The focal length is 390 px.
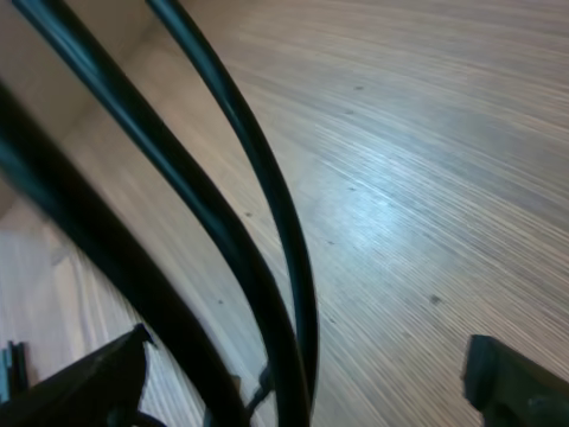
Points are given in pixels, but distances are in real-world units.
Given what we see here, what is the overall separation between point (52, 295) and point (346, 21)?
0.549m

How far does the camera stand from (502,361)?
77 millimetres

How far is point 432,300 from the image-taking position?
0.263m

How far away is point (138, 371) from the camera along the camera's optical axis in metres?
0.092

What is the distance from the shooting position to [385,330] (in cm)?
27.3

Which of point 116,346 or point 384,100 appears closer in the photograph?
point 116,346

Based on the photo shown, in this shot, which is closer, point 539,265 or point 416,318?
point 539,265

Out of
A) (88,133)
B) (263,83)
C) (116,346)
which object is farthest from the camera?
(88,133)

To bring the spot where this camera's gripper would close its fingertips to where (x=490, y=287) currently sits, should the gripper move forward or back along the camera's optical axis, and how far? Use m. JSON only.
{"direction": "forward", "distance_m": 0.149}

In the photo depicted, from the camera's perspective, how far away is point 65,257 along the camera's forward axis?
0.600 m

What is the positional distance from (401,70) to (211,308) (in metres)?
0.297

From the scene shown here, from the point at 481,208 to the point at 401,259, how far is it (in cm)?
6.9

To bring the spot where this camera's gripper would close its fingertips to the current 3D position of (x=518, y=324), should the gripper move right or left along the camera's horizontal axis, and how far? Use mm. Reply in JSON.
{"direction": "right", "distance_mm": 138}

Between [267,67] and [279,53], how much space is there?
0.073 ft

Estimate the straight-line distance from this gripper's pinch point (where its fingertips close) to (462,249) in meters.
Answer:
0.208

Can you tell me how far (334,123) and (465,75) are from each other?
12.7 centimetres

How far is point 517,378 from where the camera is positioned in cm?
7.1

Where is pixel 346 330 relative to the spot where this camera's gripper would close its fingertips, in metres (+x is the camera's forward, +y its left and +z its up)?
(0.196, -0.041, -0.054)

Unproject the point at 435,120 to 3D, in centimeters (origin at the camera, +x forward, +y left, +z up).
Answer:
(32.0, -13.0, 8.0)

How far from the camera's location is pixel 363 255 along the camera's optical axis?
1.011ft

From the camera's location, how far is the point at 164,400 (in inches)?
14.55

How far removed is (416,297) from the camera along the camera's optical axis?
27.0 centimetres

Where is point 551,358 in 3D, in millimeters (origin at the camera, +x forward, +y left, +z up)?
(210, -155, -84)

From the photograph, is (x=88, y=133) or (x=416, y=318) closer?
(x=416, y=318)

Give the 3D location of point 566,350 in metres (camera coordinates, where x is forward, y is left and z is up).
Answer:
(0.207, -0.161, -0.078)

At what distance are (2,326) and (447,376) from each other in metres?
0.673

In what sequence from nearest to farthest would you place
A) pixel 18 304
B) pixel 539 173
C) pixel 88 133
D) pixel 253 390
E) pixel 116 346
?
1. pixel 116 346
2. pixel 539 173
3. pixel 253 390
4. pixel 18 304
5. pixel 88 133
